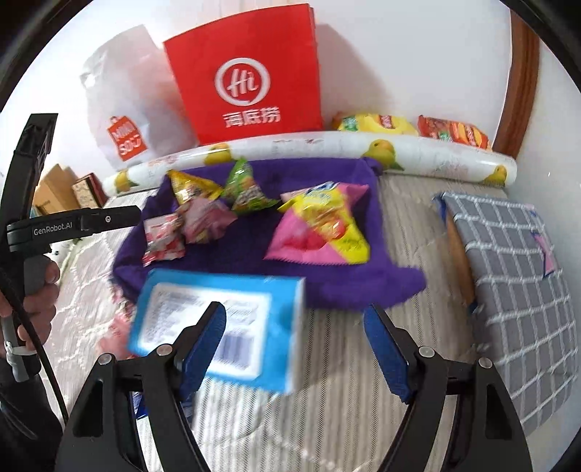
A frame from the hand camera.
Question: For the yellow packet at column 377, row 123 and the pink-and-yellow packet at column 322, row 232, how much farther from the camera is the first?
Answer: approximately 11.4 centimetres

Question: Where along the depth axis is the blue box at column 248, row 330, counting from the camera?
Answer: approximately 15.0 centimetres

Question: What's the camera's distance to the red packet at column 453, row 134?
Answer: approximately 32.1 centimetres

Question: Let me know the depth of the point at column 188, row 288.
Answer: approximately 17.4 centimetres

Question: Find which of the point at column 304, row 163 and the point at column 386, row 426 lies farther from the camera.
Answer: the point at column 304, row 163

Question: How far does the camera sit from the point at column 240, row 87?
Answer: approximately 26.9 centimetres

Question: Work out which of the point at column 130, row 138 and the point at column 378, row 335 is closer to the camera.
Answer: the point at column 378, row 335

